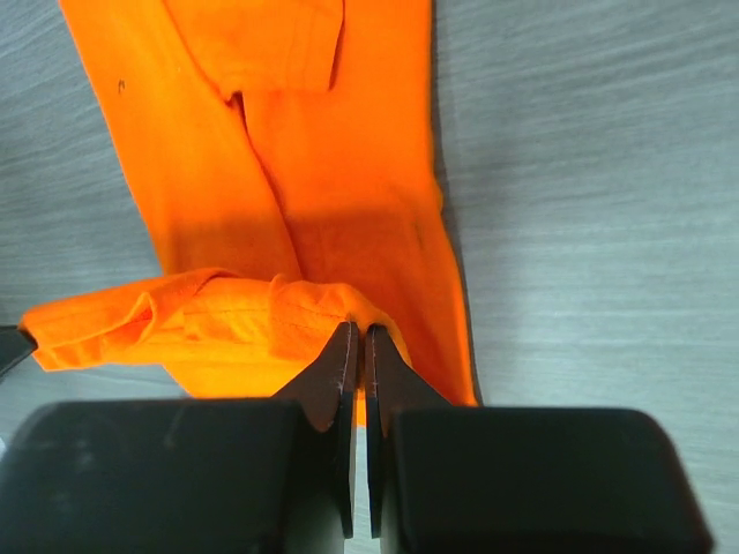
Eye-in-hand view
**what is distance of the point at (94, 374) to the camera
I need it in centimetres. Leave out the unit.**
42.8

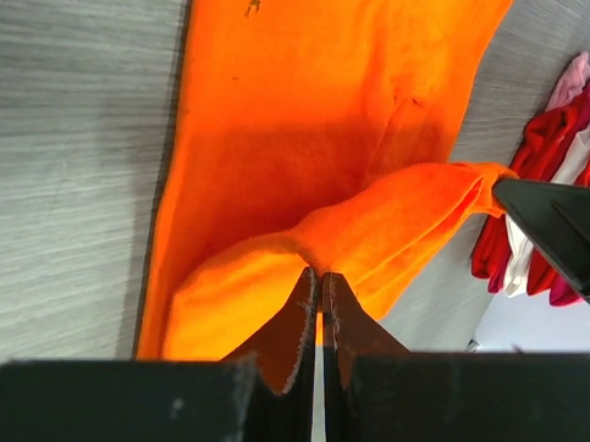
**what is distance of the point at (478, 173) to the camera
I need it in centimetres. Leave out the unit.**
26.7

